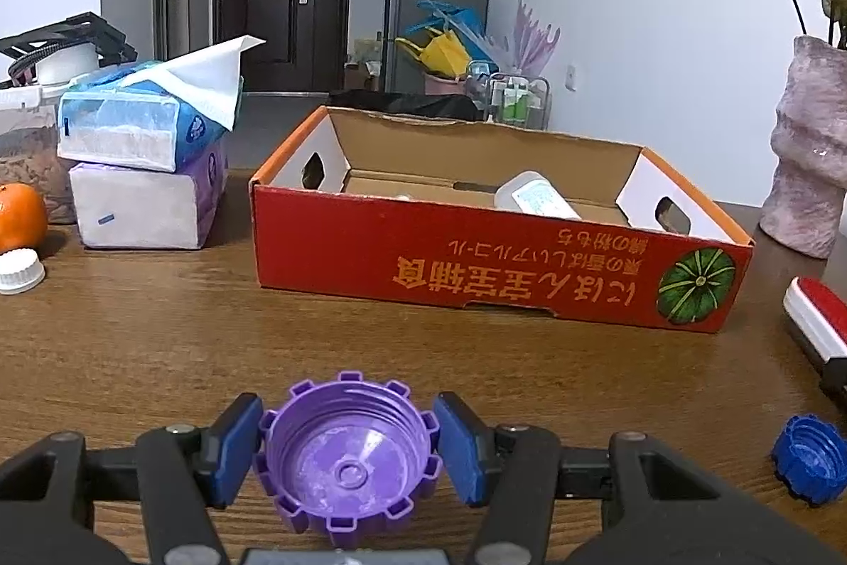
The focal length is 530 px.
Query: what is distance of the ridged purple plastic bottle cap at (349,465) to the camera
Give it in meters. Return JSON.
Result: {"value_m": 0.147}
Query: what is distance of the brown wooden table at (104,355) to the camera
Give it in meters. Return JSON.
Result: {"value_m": 0.274}
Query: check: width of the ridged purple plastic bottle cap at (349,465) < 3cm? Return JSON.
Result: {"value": false}
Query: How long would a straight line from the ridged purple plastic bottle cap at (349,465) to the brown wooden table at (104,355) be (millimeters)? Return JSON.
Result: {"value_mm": 187}
